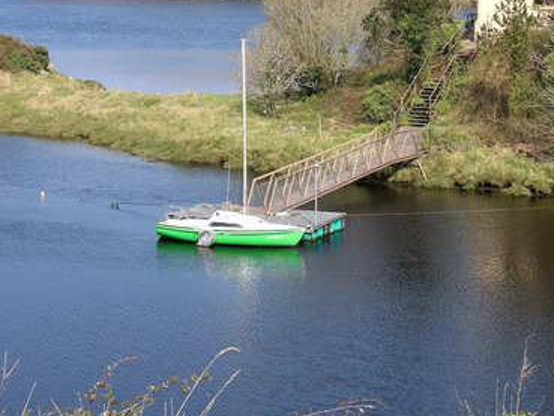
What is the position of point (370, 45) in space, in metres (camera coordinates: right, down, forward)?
(3.77, -6.56, 46.72)

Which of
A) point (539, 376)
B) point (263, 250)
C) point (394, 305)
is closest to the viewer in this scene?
point (539, 376)

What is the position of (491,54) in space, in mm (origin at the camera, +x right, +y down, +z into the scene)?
(7773, -5539, 41659)

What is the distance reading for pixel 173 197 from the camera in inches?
1441

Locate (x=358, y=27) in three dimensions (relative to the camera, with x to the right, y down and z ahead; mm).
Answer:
(3349, -7439, 47629)

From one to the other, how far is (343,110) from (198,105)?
6.29 m

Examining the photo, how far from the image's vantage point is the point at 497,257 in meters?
30.7

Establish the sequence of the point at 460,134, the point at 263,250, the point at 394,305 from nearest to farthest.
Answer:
the point at 394,305 < the point at 263,250 < the point at 460,134

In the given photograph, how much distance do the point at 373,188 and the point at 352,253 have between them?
7581 mm

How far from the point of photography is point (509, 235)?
107 feet

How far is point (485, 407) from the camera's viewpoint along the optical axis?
20951 mm

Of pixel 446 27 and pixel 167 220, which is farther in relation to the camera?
pixel 446 27

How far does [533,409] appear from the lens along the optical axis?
68.4 feet

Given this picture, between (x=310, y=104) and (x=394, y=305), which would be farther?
(x=310, y=104)

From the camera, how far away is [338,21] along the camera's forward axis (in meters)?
46.6

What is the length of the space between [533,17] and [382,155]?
8444 mm

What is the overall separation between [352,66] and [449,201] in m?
13.0

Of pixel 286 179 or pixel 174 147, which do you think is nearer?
pixel 286 179

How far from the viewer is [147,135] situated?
145ft

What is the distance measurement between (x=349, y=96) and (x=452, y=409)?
25745mm

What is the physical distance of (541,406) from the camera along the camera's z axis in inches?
837

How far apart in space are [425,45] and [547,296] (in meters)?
17.9

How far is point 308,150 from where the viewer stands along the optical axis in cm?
4012
